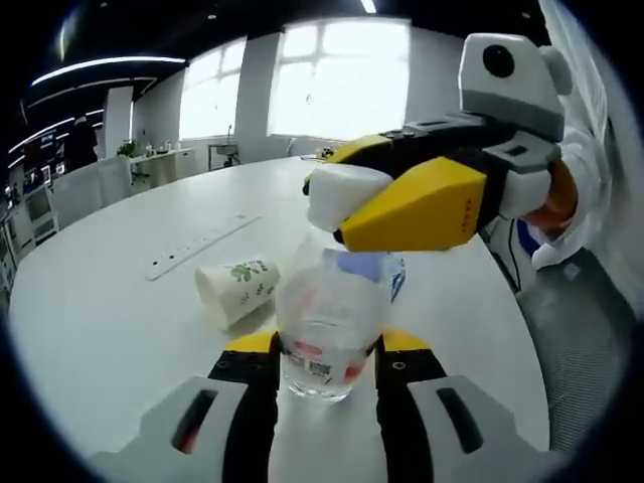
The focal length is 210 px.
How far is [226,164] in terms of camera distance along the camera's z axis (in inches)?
104.64

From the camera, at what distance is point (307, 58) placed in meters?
1.996

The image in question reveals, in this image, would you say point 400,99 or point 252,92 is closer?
point 400,99

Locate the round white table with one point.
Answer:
(102, 321)

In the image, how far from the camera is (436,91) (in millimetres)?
1661

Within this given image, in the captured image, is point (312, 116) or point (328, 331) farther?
point (312, 116)

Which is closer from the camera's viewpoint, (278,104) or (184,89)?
(278,104)

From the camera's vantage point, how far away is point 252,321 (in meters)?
0.213

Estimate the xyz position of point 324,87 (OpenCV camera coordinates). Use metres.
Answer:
(-0.042, -1.853, 2.113)

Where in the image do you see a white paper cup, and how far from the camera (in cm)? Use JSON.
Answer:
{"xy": [237, 287], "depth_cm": 18.7}

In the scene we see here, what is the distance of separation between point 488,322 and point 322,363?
0.284 metres

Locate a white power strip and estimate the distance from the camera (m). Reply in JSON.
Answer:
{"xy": [202, 245], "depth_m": 0.334}

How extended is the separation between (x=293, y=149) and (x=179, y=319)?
8.799ft

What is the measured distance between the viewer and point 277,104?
239.8cm

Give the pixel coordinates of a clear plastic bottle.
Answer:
[327, 331]

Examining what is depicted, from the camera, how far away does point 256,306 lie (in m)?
0.207

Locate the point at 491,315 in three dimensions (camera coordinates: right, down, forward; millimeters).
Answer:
(256, 120, 242)

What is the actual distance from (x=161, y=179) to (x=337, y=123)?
295.6 centimetres

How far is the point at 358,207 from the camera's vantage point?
0.210ft

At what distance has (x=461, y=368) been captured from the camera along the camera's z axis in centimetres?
16.8

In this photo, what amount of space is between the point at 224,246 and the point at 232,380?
0.320 meters
